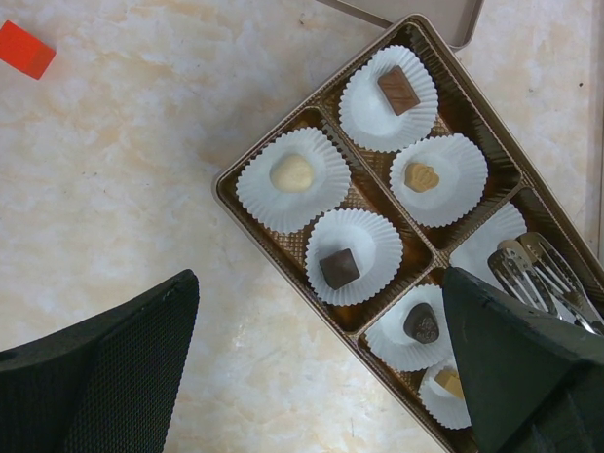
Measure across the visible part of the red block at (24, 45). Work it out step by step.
Real size ≈ 2.5 cm
Edges: (12, 65), (32, 35)
Size in pixels = √((32 − 12)² + (65 − 35)²) = 36 px
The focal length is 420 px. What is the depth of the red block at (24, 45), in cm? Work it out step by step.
Depth = focal length × real size ÷ size in pixels = 420 × 2.5 ÷ 36 = 29.2 cm
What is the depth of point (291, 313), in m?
0.363
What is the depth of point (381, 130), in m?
0.352
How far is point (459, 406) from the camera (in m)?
0.376
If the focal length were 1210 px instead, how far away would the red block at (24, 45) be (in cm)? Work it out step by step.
Depth = focal length × real size ÷ size in pixels = 1210 × 2.5 ÷ 36 = 84.0 cm
